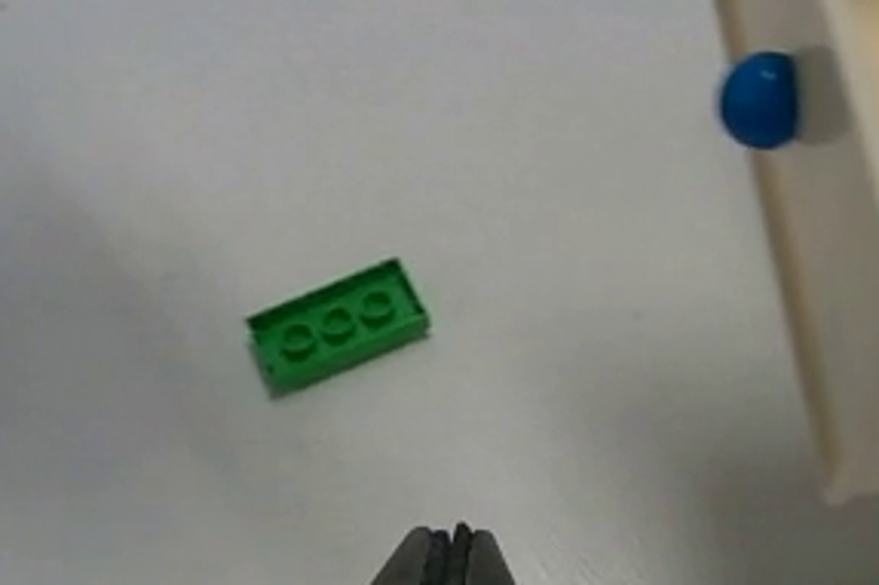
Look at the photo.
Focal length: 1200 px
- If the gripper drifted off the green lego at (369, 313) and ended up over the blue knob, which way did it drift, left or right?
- right
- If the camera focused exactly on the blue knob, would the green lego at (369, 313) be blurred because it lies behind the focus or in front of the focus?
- behind the focus
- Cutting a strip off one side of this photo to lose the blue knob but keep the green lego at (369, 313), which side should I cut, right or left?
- right
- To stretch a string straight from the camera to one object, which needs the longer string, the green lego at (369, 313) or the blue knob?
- the green lego
